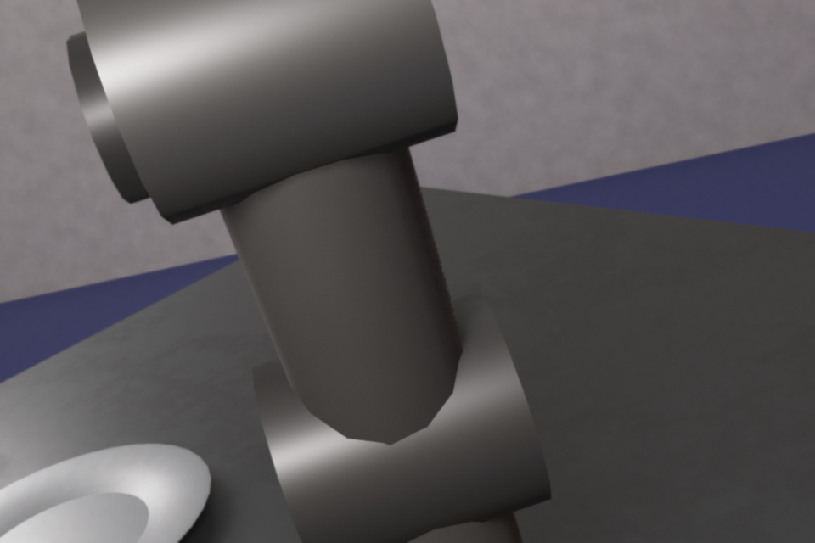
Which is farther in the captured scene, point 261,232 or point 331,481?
point 331,481

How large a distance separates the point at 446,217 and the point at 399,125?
2.929ft

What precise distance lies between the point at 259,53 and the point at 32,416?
32.57 inches

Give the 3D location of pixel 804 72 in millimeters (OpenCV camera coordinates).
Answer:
(1039, -521, 3318)

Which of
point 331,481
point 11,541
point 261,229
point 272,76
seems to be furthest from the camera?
point 11,541

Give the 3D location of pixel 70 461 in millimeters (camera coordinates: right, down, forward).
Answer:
(-263, 149, 989)

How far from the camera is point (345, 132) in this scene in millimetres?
413

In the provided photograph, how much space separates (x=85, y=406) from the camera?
1124mm

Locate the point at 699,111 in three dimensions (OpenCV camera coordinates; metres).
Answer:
(0.789, -0.431, 3.416)

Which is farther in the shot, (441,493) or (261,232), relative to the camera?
(441,493)

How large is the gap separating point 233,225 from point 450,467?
13.6 centimetres

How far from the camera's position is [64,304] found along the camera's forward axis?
3.920m

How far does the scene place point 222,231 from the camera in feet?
12.667

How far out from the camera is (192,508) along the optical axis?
2.832ft

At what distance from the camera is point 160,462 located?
0.946m

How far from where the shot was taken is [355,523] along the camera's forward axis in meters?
0.515

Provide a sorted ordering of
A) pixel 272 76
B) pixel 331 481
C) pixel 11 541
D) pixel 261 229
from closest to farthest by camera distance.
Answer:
pixel 272 76 < pixel 261 229 < pixel 331 481 < pixel 11 541

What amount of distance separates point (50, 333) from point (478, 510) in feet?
11.000

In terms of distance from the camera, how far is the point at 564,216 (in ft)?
3.975

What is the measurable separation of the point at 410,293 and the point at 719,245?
0.625 m

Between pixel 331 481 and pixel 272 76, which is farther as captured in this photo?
pixel 331 481

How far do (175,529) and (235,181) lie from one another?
1.583ft

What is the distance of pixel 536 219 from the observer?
1.228 m
